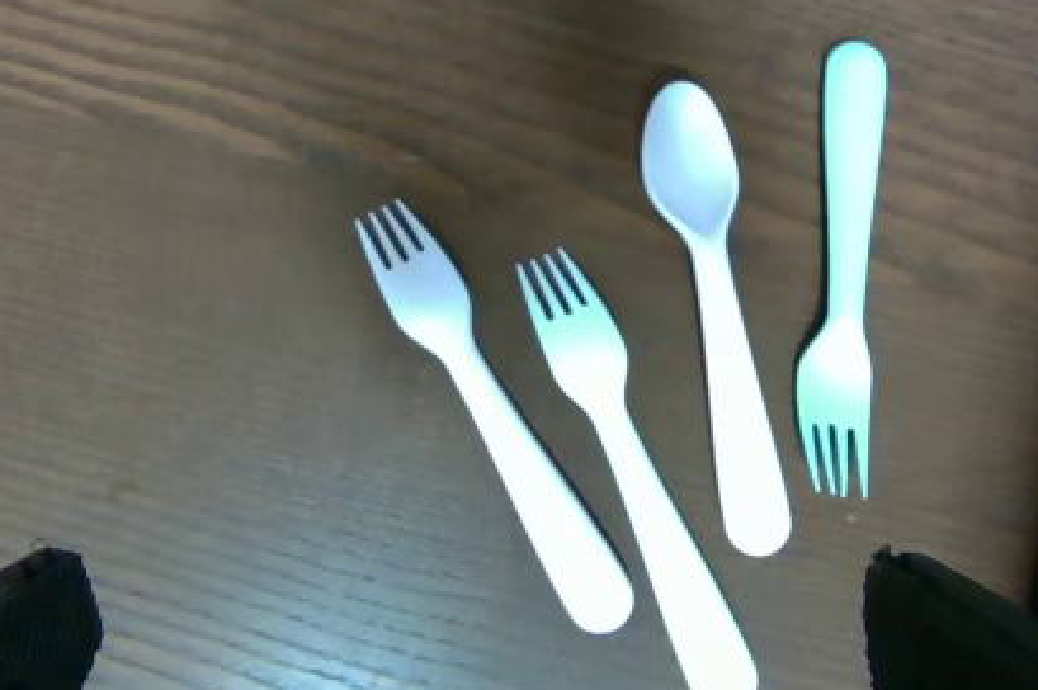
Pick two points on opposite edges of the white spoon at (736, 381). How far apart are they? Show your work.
Real size ≈ 16.2 cm
Opposite edges: (671, 85), (774, 551)
Size in the image = √((774 - 671)² + (551 - 85)²) = 477 px
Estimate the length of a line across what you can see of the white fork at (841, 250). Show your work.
Real size ≈ 16.0 cm
Opposite edges: (830, 492), (851, 41)
Size in the image = √((851 - 830)² + (492 - 41)²) = 451 px
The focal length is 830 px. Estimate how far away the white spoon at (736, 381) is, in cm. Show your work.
Distance from the camera = focal length · real size / size in the image = 830 · 16.2 / 477 = 28.2 cm
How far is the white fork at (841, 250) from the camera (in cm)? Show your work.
Distance from the camera = focal length · real size / size in the image = 830 · 16.0 / 451 = 29.4 cm
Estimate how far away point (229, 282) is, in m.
0.283
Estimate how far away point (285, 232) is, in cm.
28.6
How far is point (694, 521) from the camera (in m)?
0.275
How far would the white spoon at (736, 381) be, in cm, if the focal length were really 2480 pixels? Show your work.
Distance from the camera = focal length · real size / size in the image = 2480 · 16.2 / 477 = 84.2 cm
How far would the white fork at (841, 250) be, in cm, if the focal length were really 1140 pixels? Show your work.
Distance from the camera = focal length · real size / size in the image = 1140 · 16.0 / 451 = 40.4 cm
